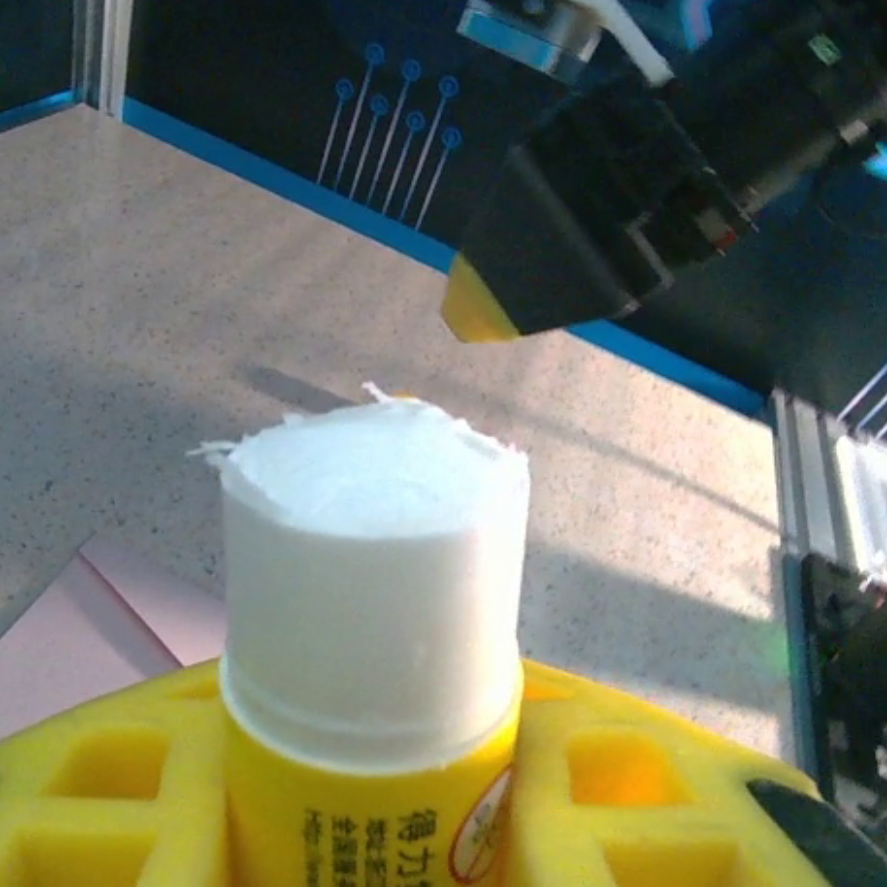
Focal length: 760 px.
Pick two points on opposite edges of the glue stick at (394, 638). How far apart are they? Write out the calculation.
Actual span: about 2.1 cm
Opposite edges: (228, 638), (515, 638)
Span in pixels = 515 - 228 = 287 px
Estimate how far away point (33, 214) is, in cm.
57.1
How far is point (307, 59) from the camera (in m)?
0.701
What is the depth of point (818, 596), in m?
0.490
